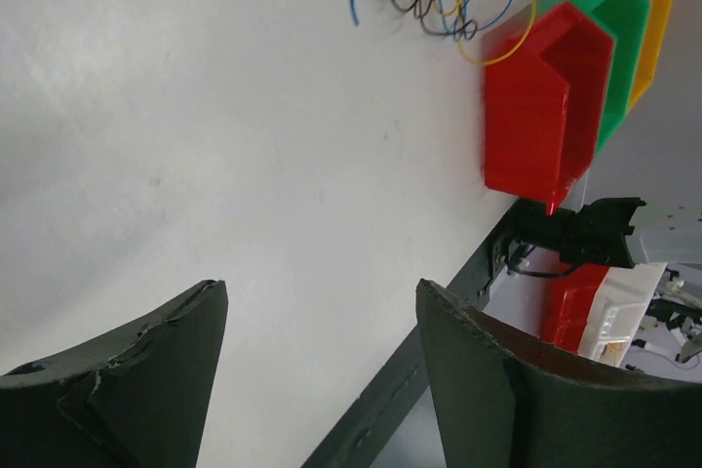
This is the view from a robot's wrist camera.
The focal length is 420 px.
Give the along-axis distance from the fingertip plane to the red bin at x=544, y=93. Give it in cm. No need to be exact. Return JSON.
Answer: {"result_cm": 26}
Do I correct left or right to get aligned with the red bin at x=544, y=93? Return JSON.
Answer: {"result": "right"}
